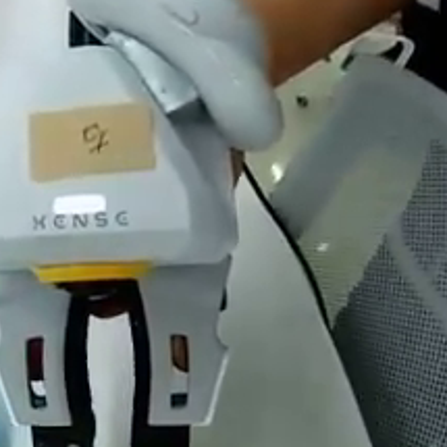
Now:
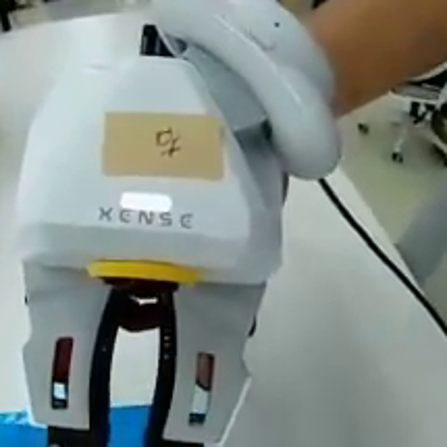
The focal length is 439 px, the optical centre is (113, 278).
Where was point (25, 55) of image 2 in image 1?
out of view
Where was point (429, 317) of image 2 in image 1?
[294, 272]
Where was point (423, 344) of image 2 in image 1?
[280, 301]
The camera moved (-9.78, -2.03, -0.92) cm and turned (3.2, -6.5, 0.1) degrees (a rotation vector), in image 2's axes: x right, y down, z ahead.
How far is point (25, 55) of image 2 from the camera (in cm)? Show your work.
Same point in image 1: out of view, so can't triangulate
Depth ≈ 106.4 cm
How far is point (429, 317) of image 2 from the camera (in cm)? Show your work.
Same point in image 1: (294, 272)
Lens distortion: too large to triangulate
Depth ≈ 30.0 cm
